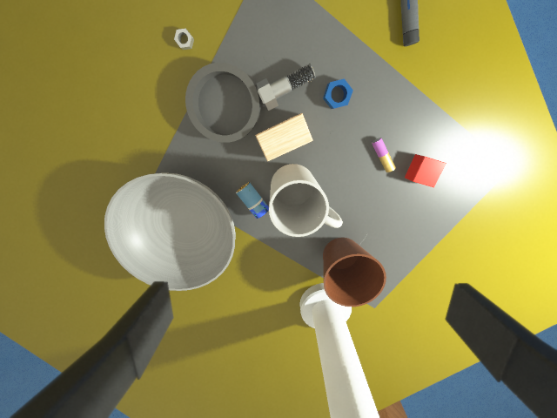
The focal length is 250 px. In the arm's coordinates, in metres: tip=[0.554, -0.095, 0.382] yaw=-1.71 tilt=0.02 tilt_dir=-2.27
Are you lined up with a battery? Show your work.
Battery: at (252, 200)
Going straight down, the gripper lands at: (283, 164)
Error right in the image ≈ -0.046 m
Error up in the image ≈ -0.049 m
Image right, in the arm's axes = (cos(yaw), sin(yaw)) = (cos(-1.71), sin(-1.71)) = (-0.139, -0.990)
Image up, in the arm's axes = (-sin(yaw), cos(yaw)) = (0.990, -0.139)
Move = error right * image right + error up * image up = -0.046 * (-0.139, -0.990) + (-0.049) * (0.990, -0.139) = (-0.042, 0.052) m
Target = tip + move = (0.554, -0.095) + (-0.042, 0.052) = (0.512, -0.043) m
Length of the move = sqrt((-0.042)^2 + 0.052^2) = 0.067 m
Lined up (within 0.02 m)? 0.067 >= 0.02, so no
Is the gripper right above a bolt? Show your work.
Bolt: at (284, 85)
Going straight down, the gripper lands at: (283, 164)
Error right in the image ≈ -0.001 m
Error up in the image ≈ 0.102 m
Image right, in the arm's axes = (cos(yaw), sin(yaw)) = (cos(-1.71), sin(-1.71)) = (-0.139, -0.990)
Image up, in the arm's axes = (-sin(yaw), cos(yaw)) = (0.990, -0.139)
Move = error right * image right + error up * image up = -0.001 * (-0.139, -0.990) + 0.102 * (0.990, -0.139) = (0.101, -0.013) m
Target = tip + move = (0.554, -0.095) + (0.101, -0.013) = (0.655, -0.108) m
Length of the move = sqrt(0.101^2 + (-0.013)^2) = 0.102 m
Lined up (within 0.02 m)? 0.102 >= 0.02, so no
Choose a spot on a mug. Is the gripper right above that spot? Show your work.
Mug: at (299, 202)
Going straight down, the gripper lands at: (283, 164)
Error right in the image ≈ 0.024 m
Error up in the image ≈ -0.059 m
Image right, in the arm's axes = (cos(yaw), sin(yaw)) = (cos(-1.71), sin(-1.71)) = (-0.139, -0.990)
Image up, in the arm's axes = (-sin(yaw), cos(yaw)) = (0.990, -0.139)
Move = error right * image right + error up * image up = 0.024 * (-0.139, -0.990) + (-0.059) * (0.990, -0.139) = (-0.062, -0.016) m
Target = tip + move = (0.554, -0.095) + (-0.062, -0.016) = (0.492, -0.111) m
Length of the move = sqrt((-0.062)^2 + (-0.016)^2) = 0.064 m
Lined up (within 0.02 m)? 0.064 >= 0.02, so no
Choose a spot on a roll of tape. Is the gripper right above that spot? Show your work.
Roll of tape: at (195, 94)
Going straight down, the gripper lands at: (283, 164)
Error right in the image ≈ -0.116 m
Error up in the image ≈ 0.093 m
Image right, in the arm's axes = (cos(yaw), sin(yaw)) = (cos(-1.71), sin(-1.71)) = (-0.139, -0.990)
Image up, in the arm's axes = (-sin(yaw), cos(yaw)) = (0.990, -0.139)
Move = error right * image right + error up * image up = -0.116 * (-0.139, -0.990) + 0.093 * (0.990, -0.139) = (0.108, 0.102) m
Target = tip + move = (0.554, -0.095) + (0.108, 0.102) = (0.662, 0.007) m
Length of the move = sqrt(0.108^2 + 0.102^2) = 0.149 m
Lined up (within 0.02 m)? 0.149 >= 0.02, so no
